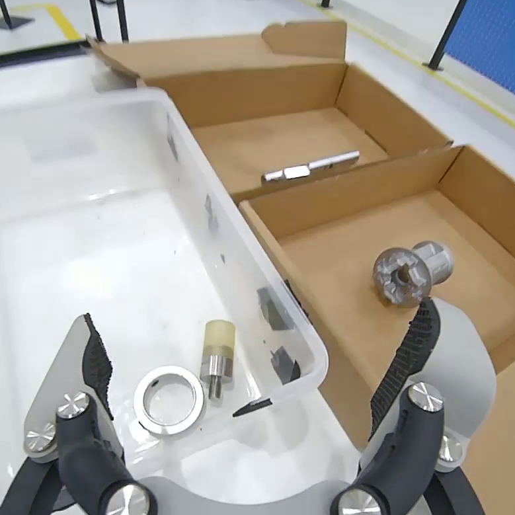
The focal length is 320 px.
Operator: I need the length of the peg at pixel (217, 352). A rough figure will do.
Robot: 6 centimeters.
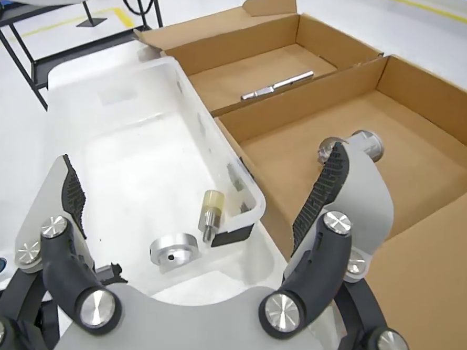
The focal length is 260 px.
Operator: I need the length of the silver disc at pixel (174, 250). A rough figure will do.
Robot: 5 centimeters.
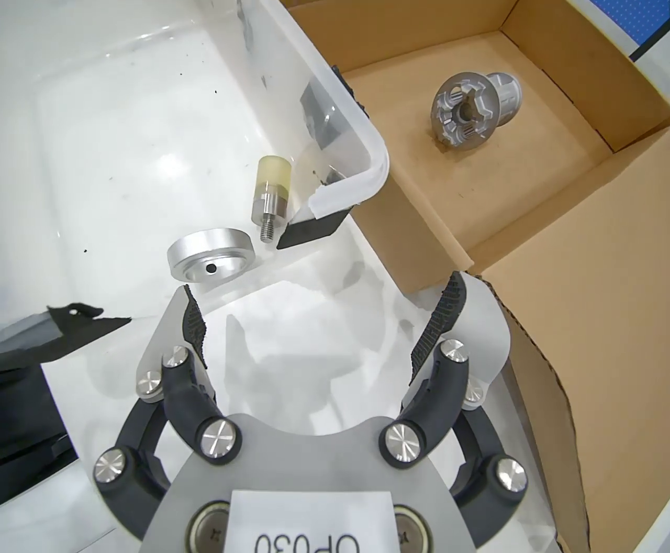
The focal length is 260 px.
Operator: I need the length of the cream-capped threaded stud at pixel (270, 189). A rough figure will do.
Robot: 6 centimeters.
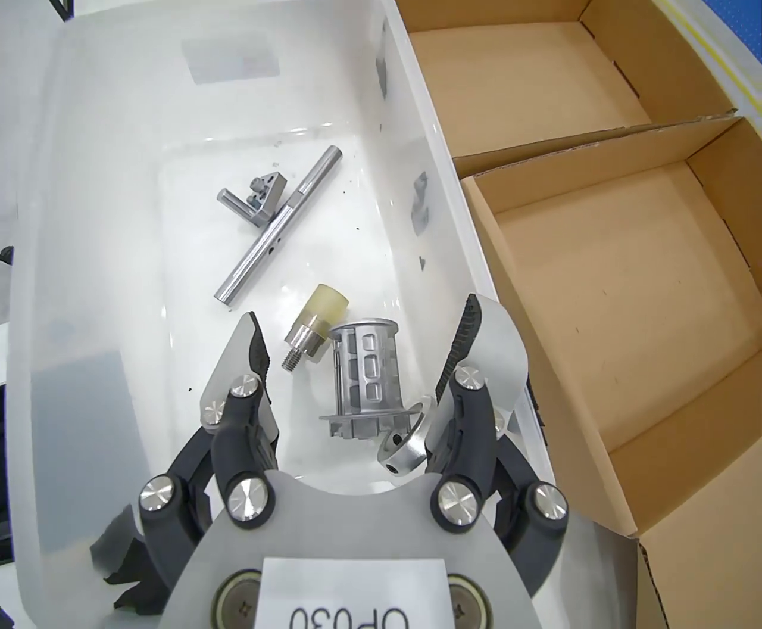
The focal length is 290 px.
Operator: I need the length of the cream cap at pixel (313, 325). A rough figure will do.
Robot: 6 centimeters.
